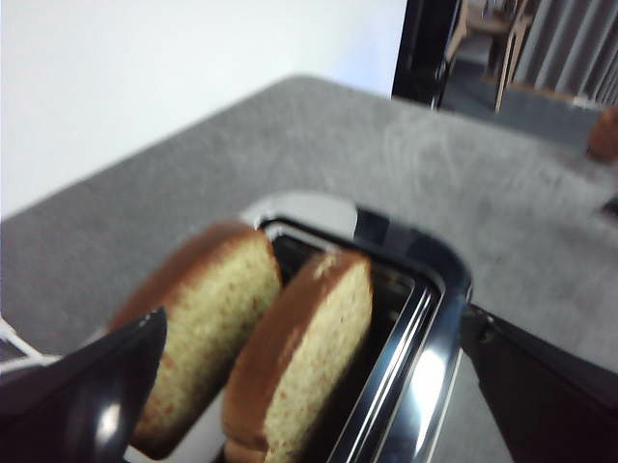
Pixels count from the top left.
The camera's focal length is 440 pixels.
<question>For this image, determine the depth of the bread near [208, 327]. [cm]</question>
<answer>20.7</answer>
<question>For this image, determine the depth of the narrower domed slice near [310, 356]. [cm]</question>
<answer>18.2</answer>
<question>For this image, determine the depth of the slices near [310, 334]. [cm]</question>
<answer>17.6</answer>
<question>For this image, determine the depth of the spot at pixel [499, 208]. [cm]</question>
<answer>63.2</answer>
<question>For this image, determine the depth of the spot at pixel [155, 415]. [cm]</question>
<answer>18.9</answer>
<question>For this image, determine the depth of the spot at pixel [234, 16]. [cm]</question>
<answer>78.6</answer>
